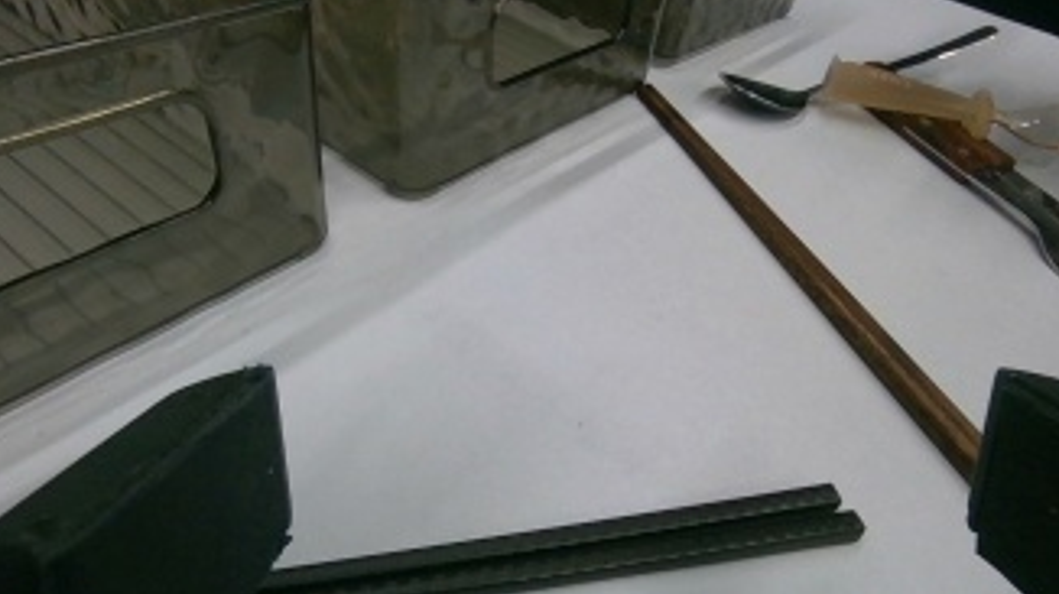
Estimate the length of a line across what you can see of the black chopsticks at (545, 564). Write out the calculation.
Physical span ≈ 1.2 cm
Edge pixels: (540, 530), (548, 584)
Span in the image = √((548 − 540)² + (584 − 530)²) = 55 px
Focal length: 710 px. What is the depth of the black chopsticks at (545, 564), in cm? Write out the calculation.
Distance = focal length × physical span ÷ span in the image = 710 × 1.2 ÷ 55 = 15.5 cm
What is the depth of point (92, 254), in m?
0.157
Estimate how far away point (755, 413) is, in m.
0.198
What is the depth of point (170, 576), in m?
0.066
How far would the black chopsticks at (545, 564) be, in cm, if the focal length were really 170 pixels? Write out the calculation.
Distance = focal length × physical span ÷ span in the image = 170 × 1.2 ÷ 55 = 3.7 cm
